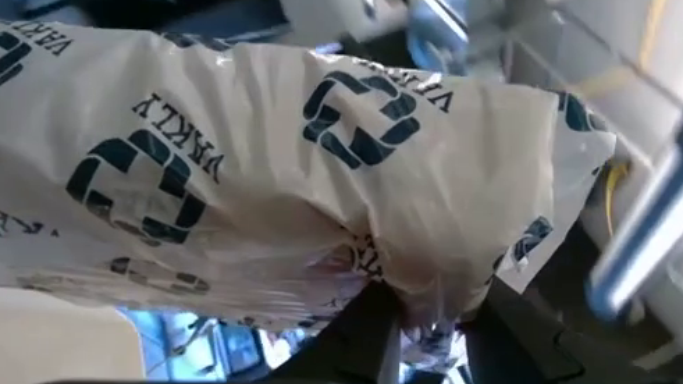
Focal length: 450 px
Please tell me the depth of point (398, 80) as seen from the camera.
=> 9.2 centimeters.
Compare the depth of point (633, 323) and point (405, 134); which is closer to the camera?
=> Point (405, 134).
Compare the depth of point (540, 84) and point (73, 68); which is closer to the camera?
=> Point (73, 68).
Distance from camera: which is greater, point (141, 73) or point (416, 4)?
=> Point (416, 4).
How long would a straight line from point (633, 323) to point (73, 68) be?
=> 319.1 centimeters.
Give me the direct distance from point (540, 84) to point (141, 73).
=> 314.0 centimeters.
